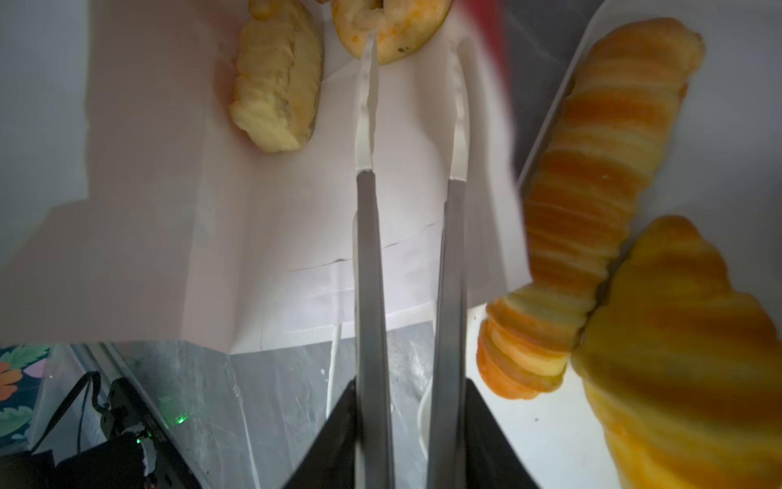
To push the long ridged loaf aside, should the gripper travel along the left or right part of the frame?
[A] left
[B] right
[B] right
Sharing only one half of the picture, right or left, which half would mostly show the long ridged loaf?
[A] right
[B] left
[A] right
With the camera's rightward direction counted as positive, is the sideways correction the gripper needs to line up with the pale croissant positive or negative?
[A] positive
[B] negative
[B] negative
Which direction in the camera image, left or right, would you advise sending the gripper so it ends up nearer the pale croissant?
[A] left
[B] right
[A] left
